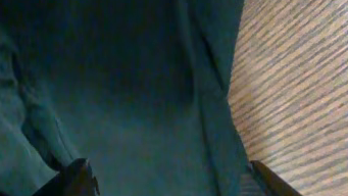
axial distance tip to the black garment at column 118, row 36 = 50 millimeters
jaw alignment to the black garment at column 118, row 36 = 19 millimeters left, 23 millimeters up
